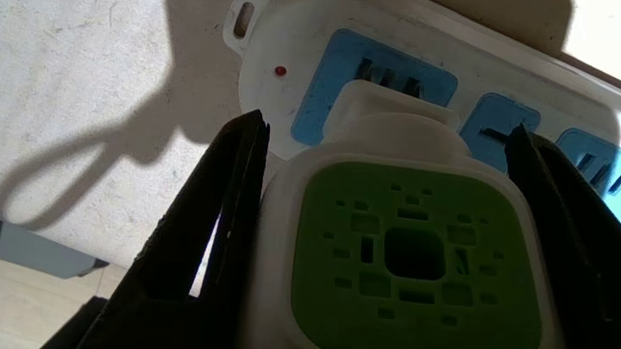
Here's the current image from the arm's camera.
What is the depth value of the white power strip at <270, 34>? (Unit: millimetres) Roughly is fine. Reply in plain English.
The estimated depth of the white power strip at <270, 34> from the camera is 151 millimeters.
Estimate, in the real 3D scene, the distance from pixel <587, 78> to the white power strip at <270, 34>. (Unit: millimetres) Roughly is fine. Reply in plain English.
The real-world distance between pixel <587, 78> and the white power strip at <270, 34> is approximately 97 millimeters.
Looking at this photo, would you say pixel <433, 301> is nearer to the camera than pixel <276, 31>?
Yes.
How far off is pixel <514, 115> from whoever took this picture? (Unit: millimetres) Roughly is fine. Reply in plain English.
The camera is separated from pixel <514, 115> by 155 millimeters.
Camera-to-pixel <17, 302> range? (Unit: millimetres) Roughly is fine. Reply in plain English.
Pixel <17, 302> has a depth from the camera of 1413 millimeters.
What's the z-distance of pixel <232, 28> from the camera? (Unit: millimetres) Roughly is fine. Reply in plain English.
In this image, the depth of pixel <232, 28> is roughly 170 millimeters.
